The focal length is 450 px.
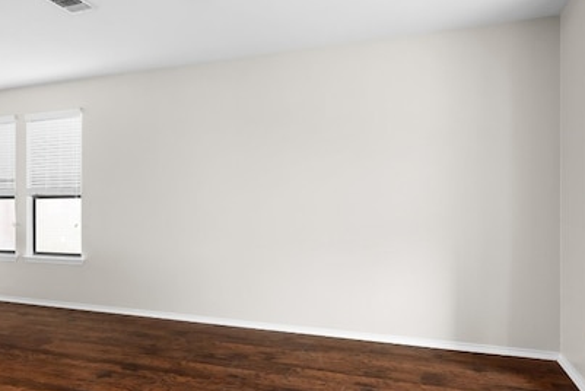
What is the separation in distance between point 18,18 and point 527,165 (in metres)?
4.17

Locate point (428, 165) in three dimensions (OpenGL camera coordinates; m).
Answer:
(1.12, 0.25, -3.98)

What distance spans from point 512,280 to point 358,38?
238 centimetres

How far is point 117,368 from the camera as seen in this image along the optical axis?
315 cm

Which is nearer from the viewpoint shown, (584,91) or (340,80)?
(584,91)

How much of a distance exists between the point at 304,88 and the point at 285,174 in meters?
0.83

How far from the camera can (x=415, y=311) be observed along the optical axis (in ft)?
13.0

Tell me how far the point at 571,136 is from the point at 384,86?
141cm

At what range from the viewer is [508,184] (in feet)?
12.6

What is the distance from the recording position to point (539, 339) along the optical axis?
12.3 ft

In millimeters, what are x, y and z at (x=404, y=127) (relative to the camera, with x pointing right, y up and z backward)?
(941, 584, -4032)

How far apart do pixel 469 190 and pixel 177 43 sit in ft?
9.26

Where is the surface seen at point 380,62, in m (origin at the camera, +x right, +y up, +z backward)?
(0.74, 1.17, -4.09)

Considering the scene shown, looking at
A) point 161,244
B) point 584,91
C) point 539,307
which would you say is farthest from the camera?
point 161,244

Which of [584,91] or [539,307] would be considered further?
[539,307]

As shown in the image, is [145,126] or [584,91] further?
[145,126]

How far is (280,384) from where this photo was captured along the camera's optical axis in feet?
9.80

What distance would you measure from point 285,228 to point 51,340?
2361 mm

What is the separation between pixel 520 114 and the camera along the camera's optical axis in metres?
3.81

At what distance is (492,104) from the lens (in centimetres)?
386

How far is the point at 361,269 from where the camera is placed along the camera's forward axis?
4086 millimetres

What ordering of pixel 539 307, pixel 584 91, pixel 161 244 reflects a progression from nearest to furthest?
pixel 584 91 < pixel 539 307 < pixel 161 244

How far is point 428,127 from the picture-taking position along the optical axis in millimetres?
3986
